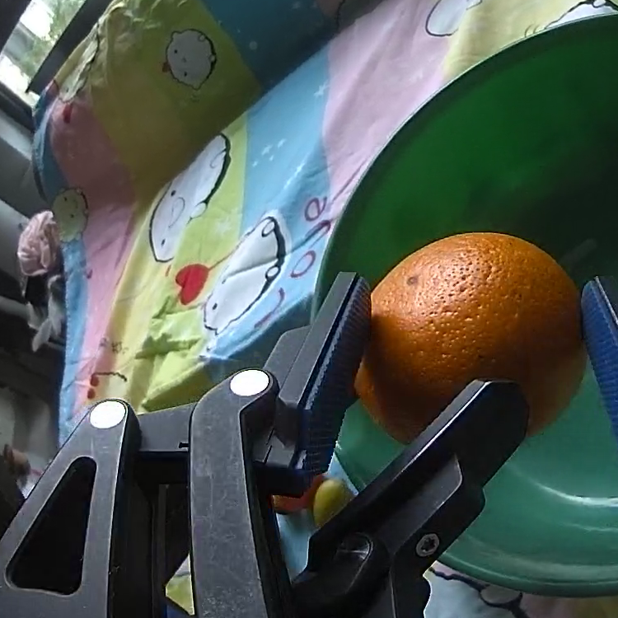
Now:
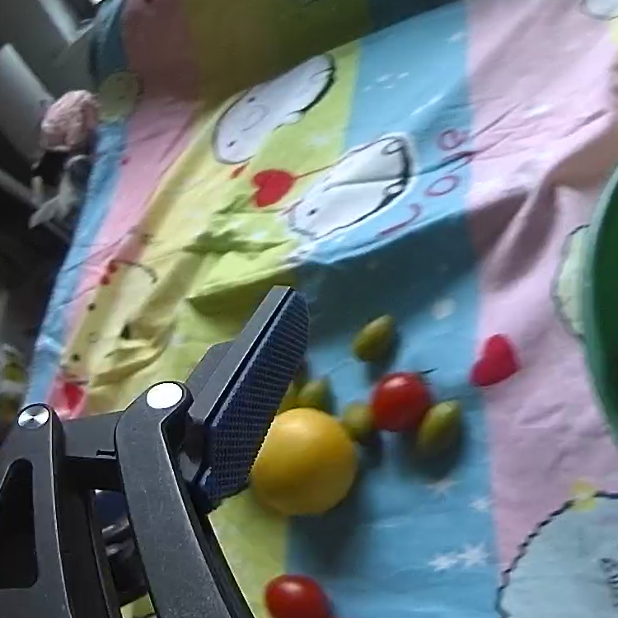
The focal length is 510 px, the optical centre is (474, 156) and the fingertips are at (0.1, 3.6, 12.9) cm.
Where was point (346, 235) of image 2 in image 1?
[236, 328]
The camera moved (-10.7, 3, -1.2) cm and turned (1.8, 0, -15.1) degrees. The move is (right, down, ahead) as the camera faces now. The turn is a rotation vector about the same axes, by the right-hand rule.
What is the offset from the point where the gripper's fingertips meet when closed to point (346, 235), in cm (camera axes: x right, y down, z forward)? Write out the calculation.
Same point in image 1: (236, 328)
Lens distortion: too large to triangulate
Depth ≈ 31.4 cm
Right of the camera ≈ -8.1 cm
Down from the camera ≈ 5.0 cm
From the fingertips = (right, down, depth) - fingertips = (-8.1, 5.0, 31.4) - (0.1, 3.6, 12.9) = (-8.2, 1.4, 18.5) cm
Between the fingers? no
